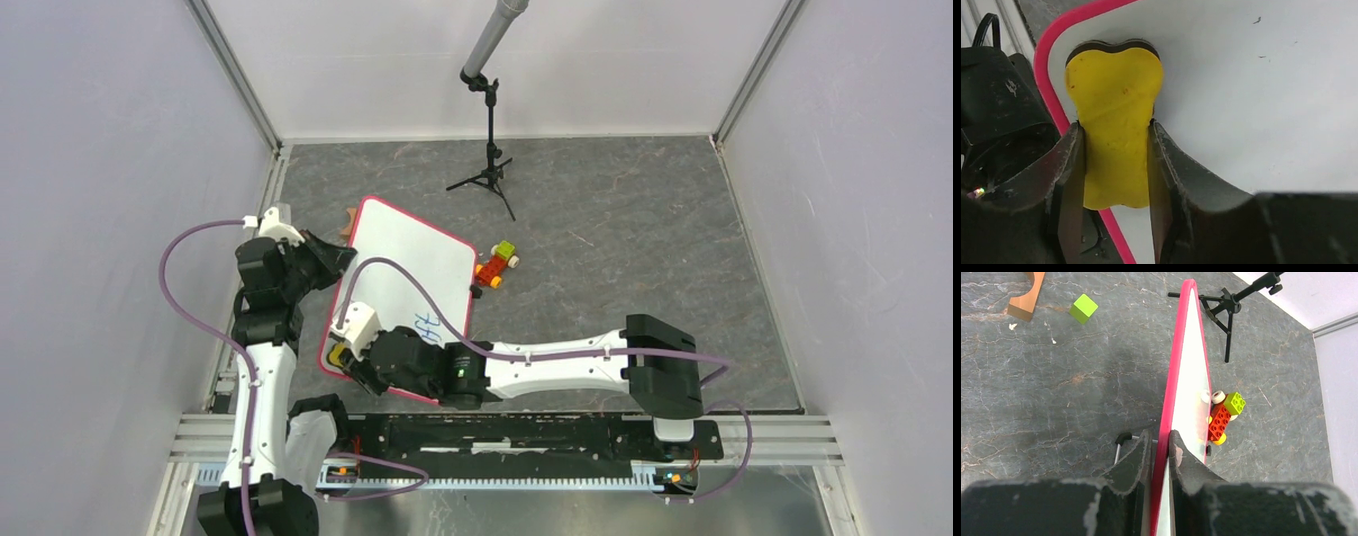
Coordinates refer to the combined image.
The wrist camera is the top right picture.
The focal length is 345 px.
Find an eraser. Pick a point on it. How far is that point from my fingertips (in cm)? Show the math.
Where the fingertips would meet: at (1118, 130), depth ≈ 15.0 cm
Eraser: at (1114, 99), depth ≈ 13.4 cm
Ahead = object depth - fingertip depth = 13.4 - 15.0 = -1.6 cm
Right of the fingertips ≈ -0.1 cm
Down from the fingertips ≈ -1.4 cm
Distance = sqrt(ahead^2 + right^2 + down^2) = sqrt((-1.6)^2 + (-0.1)^2 + (-1.4)^2) = 2.1 cm
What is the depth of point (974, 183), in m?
0.191
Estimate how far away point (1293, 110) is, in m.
0.157
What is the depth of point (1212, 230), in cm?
4.8
